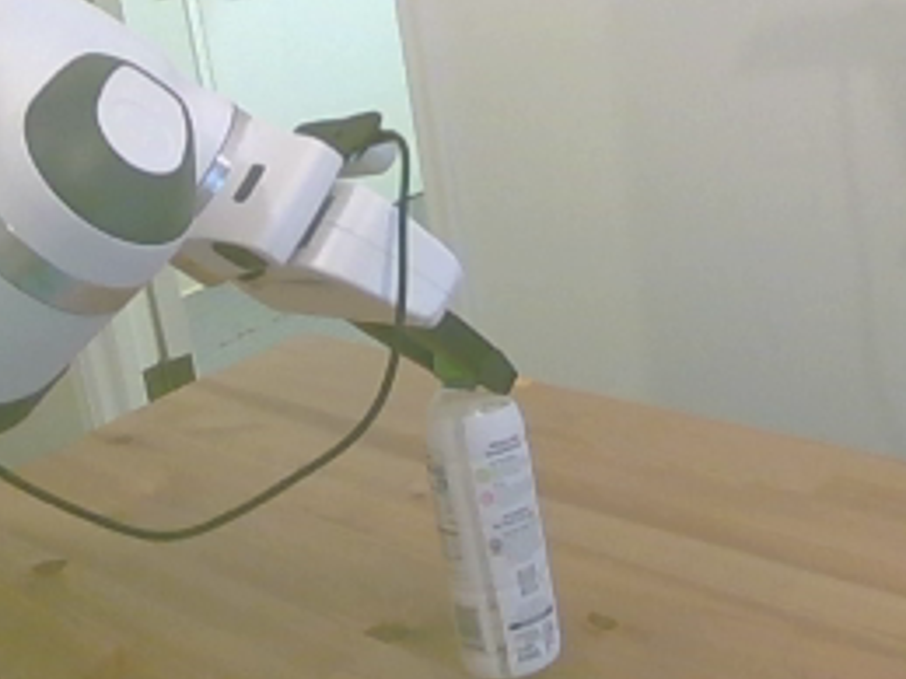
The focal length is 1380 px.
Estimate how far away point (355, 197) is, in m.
0.66
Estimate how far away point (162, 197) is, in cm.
58.7
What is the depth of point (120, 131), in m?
0.59
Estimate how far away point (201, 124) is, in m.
0.68
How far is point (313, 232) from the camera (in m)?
0.66
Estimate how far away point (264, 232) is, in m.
0.65
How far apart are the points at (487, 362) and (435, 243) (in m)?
0.13
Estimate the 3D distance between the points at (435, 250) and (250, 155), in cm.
10.4
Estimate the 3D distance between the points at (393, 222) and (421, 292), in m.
0.04
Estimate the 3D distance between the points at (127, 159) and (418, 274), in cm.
15.6
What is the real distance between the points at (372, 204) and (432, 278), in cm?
4.6
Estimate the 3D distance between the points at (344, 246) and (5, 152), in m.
0.16
